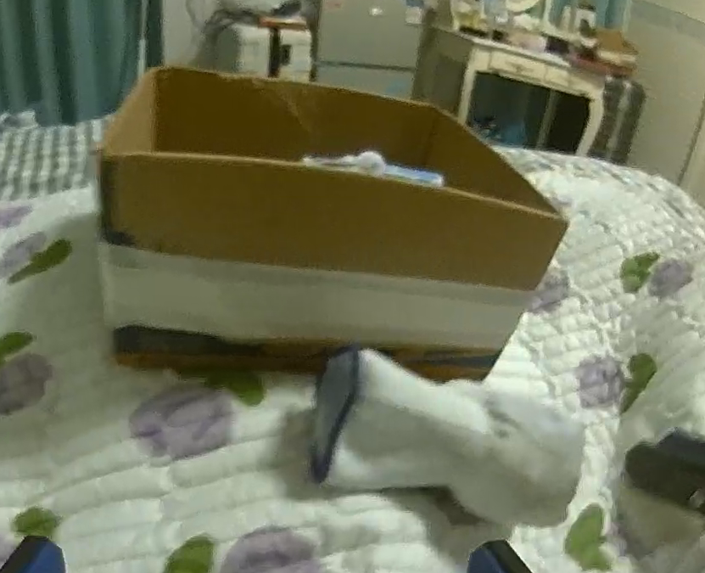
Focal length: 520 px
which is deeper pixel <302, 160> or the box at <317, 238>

pixel <302, 160>

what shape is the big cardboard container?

it's rectangular with an open top.

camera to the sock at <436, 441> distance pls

20.9 cm

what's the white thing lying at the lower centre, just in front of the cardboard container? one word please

sock

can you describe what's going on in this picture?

an open cardboard box with a few things inside sits on a white quilt with purple and green patches. a white sock with a dark cuff lies in front of it. behind are a teal curtain, a grey appliance that looks like a fridge, and a cream table cluttered with small items.

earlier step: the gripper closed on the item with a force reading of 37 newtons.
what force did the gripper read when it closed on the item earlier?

it read 37 newtons.

